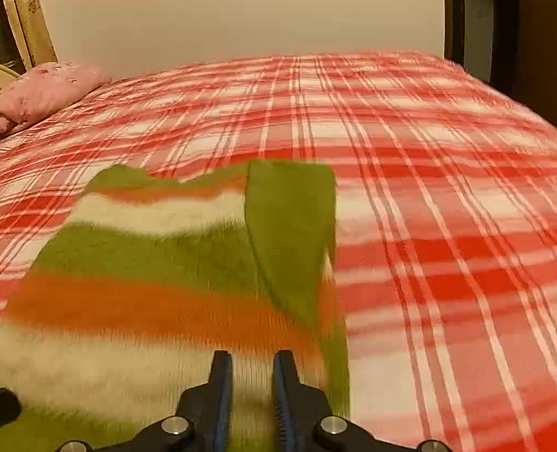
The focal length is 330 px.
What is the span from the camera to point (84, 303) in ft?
0.496

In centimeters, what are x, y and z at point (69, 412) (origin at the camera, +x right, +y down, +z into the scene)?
(-9.1, 7.9, 10.7)

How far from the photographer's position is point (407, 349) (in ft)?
0.546

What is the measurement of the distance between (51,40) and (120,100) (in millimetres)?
1271

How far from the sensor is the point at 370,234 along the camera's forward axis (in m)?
0.253

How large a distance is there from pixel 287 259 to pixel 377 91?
55.5 centimetres

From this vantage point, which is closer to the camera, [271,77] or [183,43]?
[271,77]

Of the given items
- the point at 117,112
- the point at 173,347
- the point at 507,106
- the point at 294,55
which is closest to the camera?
the point at 173,347

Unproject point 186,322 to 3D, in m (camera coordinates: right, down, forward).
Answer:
(-0.042, 0.044, 0.144)

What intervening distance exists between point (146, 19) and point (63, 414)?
2.099 m

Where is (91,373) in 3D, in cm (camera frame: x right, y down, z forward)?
(-8.3, 6.4, 12.0)

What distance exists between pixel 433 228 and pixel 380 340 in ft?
0.409

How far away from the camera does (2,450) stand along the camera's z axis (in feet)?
0.285

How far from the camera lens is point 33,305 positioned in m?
0.148

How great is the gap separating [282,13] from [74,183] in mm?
1827

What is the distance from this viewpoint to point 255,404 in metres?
0.112

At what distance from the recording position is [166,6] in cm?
157.8

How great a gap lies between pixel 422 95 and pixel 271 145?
1.295 feet

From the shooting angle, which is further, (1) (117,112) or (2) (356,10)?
(2) (356,10)

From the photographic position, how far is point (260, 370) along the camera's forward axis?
0.403ft

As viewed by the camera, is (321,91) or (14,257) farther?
(321,91)

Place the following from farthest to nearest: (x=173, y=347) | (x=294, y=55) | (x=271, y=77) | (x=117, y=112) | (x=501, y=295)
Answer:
(x=294, y=55)
(x=271, y=77)
(x=117, y=112)
(x=501, y=295)
(x=173, y=347)

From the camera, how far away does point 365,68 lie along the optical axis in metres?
0.829
